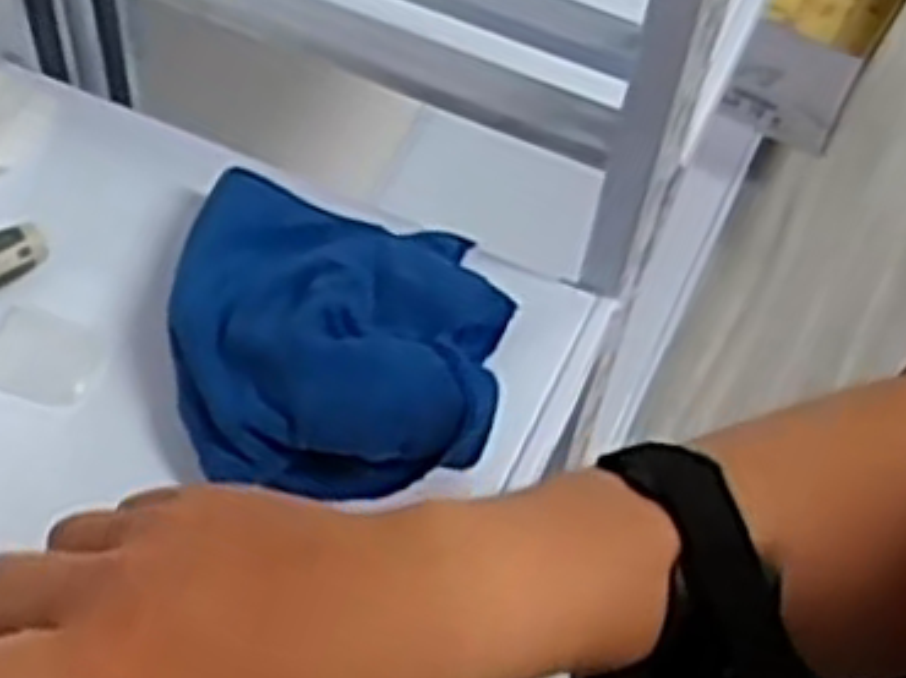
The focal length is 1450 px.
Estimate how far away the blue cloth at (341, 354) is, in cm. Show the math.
Edge pixels: (167, 310), (515, 310)
Physical span: about 17.5 cm
Span in pixels = 515 - 167 = 348 px
Depth = focal length * physical span / span in pixels = 1450 * 17.5 / 348 = 72.9 cm
